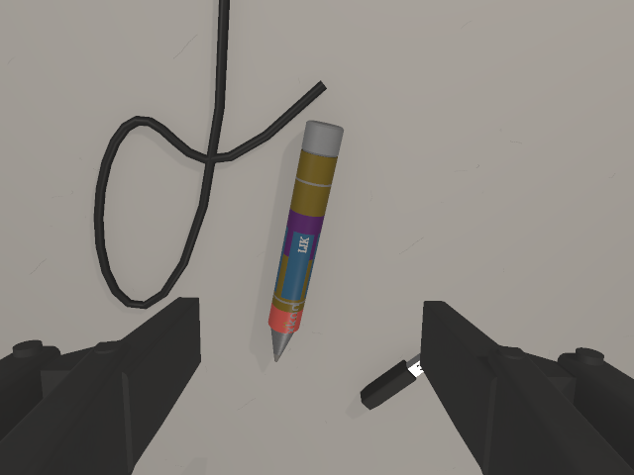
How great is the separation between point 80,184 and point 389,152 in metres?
0.17

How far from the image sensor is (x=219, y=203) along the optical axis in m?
0.21

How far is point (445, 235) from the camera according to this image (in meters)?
0.21

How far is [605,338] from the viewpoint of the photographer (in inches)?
9.21

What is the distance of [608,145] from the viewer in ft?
0.64

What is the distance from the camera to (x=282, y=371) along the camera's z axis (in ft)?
0.81

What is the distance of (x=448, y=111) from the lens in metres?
0.19

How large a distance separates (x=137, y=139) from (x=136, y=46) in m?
0.04

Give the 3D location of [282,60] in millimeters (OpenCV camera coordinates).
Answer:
(-16, -84, 183)

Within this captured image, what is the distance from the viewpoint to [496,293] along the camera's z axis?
0.736 feet

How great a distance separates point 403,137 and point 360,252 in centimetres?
6.7

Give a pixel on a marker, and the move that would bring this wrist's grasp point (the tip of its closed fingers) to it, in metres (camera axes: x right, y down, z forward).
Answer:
[303,229], offset (-0.005, -0.033, 0.077)

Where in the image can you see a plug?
(390, 382)

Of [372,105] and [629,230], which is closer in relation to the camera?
[372,105]

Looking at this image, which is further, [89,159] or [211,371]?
[211,371]

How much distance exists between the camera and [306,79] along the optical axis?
0.18 m

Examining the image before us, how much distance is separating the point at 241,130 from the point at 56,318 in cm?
16.5

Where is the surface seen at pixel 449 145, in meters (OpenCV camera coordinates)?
(0.067, -0.047, 0.195)

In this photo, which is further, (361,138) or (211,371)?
(211,371)
